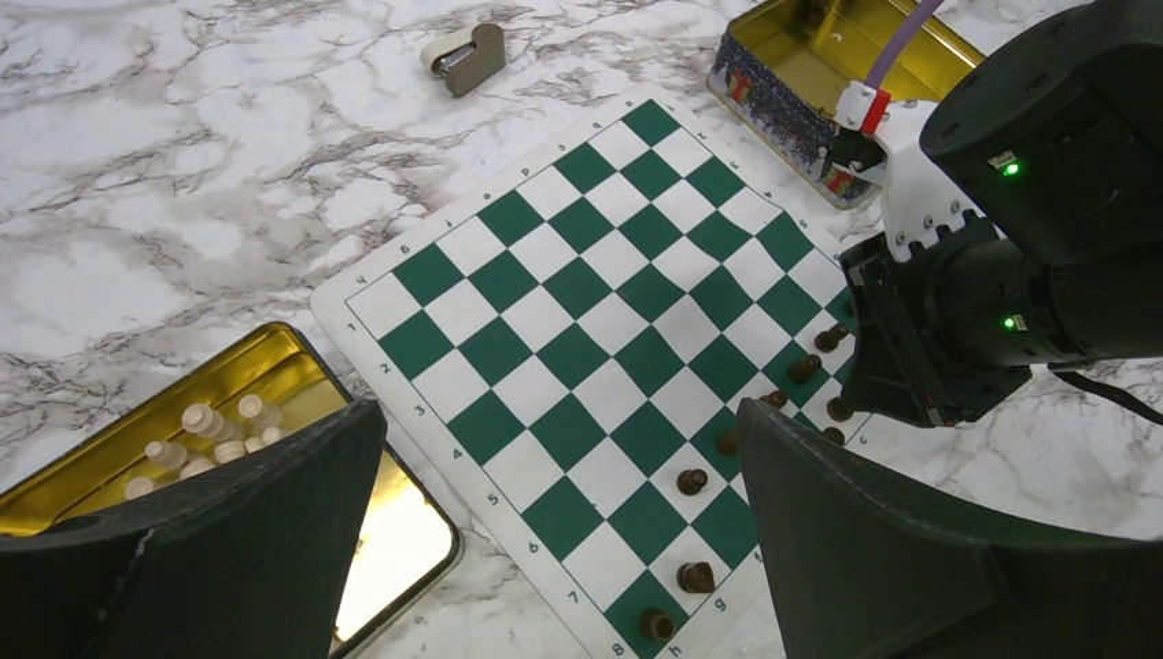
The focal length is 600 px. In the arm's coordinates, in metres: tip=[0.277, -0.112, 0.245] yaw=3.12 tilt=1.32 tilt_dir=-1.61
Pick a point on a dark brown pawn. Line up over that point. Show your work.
Dark brown pawn: at (696, 577)
Spot straight below the gripper: (536, 533)
Error right in the picture ≈ 0.088 m
Error up in the picture ≈ -0.026 m
Picture right, in the arm's axes = (cos(yaw), sin(yaw)) = (cos(3.12), sin(3.12)) = (-1.000, 0.022)
Picture up, in the arm's axes = (-sin(yaw), cos(yaw)) = (-0.022, -1.000)
Move = error right · picture right + error up · picture up = 0.088 · (-1.000, 0.022) + (-0.026) · (-0.022, -1.000) = (-0.087, 0.028) m
New position = tip + move = (0.277, -0.112) + (-0.087, 0.028) = (0.190, -0.084) m
Length of the move = √((-0.087)² + 0.028²) = 0.091 m
Lined up to begin with (within 0.02 m)? 0.091 ≥ 0.02, so no
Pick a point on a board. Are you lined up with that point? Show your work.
Board: at (562, 328)
Spot straight below the gripper: (536, 533)
Error right in the picture ≈ 0.013 m
Error up in the picture ≈ 0.134 m
Picture right, in the arm's axes = (cos(yaw), sin(yaw)) = (cos(3.12), sin(3.12)) = (-1.000, 0.022)
Picture up, in the arm's axes = (-sin(yaw), cos(yaw)) = (-0.022, -1.000)
Move = error right · picture right + error up · picture up = 0.013 · (-1.000, 0.022) + 0.134 · (-0.022, -1.000) = (-0.016, -0.134) m
New position = tip + move = (0.277, -0.112) + (-0.016, -0.134) = (0.261, -0.246) m
Length of the move = √((-0.016)² + (-0.134)²) = 0.135 m
Lined up (within 0.02 m)? 0.135 ≥ 0.02, so no
